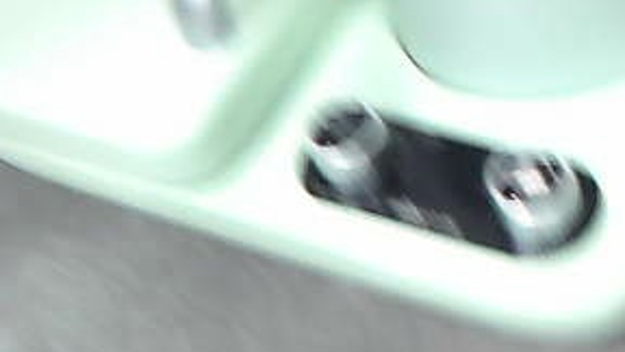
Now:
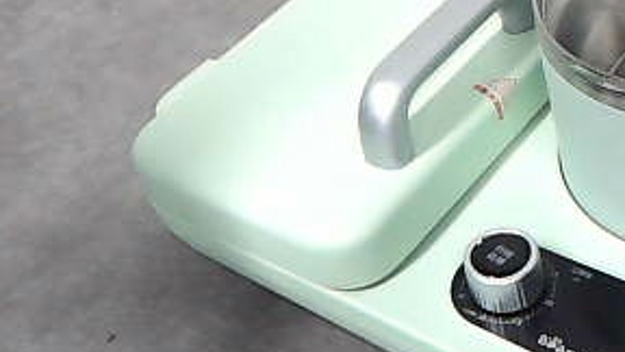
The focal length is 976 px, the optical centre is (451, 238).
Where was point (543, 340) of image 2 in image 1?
[397, 212]
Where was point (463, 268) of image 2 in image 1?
[304, 146]
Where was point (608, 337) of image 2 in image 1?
[462, 200]
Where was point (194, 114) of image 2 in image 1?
out of view
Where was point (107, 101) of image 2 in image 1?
out of view
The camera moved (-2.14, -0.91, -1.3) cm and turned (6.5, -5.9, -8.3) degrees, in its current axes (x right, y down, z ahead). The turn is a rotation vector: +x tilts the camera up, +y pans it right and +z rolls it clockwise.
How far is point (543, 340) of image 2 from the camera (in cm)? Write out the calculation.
Same point in image 1: (397, 212)
Lens distortion: small
Corrected for the turn = (397, 212) rotated by (-6.5, 5.9, 8.3) degrees = (494, 322)
Disparity in x = 494 - 543 = -49 px
Pixels from centre = 494 - 451 = 43 px
Depth = (focal length * move right - pixels from centre * move ahead) / disparity = (976 * (-2.14) - 43 * (-1.3)) / (-49) = (-2088.64 - (-55.9)) / (-49) = -2032.74 / (-49) = 41.5 cm
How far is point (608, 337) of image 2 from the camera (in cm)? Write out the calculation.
Same point in image 1: (462, 200)
Lens distortion: small
Corrected for the turn = (462, 200) rotated by (-6.5, 5.9, 8.3) degrees = (560, 320)
Disparity in x = 560 - 608 = -48 px
Pixels from centre = 560 - 451 = 109 px
Depth = (focal length * move right - pixels from centre * move ahead) / disparity = (976 * (-2.14) - 109 * (-1.3)) / (-48) = (-2088.64 - (-141.7)) / (-48) = -1946.94 / (-48) = 40.6 cm
